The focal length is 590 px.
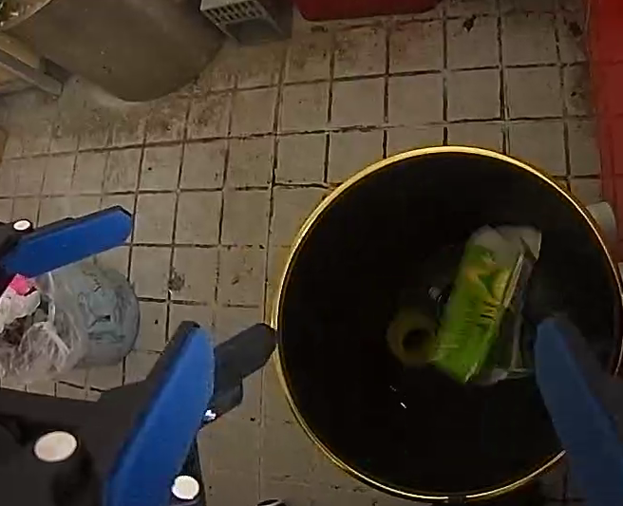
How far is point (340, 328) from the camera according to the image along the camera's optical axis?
524mm

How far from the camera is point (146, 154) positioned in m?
1.131

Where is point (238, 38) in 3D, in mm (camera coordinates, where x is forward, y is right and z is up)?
(1051, -145, 403)

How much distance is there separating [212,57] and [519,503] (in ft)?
3.151

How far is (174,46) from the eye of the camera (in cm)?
101.2

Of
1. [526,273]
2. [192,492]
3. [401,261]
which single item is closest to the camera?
[192,492]

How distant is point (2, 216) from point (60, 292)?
554 millimetres

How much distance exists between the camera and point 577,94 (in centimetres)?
83.9

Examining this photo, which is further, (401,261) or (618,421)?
(401,261)

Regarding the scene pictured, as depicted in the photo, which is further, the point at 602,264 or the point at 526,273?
the point at 526,273

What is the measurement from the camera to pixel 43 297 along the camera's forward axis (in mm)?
896

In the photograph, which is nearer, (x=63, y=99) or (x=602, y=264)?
(x=602, y=264)

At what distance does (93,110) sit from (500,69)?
860mm

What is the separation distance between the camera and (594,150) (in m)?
0.821

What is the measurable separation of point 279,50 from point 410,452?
2.681 ft

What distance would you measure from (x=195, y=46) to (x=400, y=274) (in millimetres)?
674

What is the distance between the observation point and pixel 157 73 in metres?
1.064

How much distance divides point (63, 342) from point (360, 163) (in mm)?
571

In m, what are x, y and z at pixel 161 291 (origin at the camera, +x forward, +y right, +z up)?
(1.075, -0.282, -0.077)

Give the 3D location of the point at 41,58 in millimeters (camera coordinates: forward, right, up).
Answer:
(1186, -633, 424)

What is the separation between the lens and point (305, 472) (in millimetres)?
927

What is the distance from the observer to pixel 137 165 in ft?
3.727

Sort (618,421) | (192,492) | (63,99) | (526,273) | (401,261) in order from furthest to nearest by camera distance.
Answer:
(63,99), (401,261), (526,273), (192,492), (618,421)
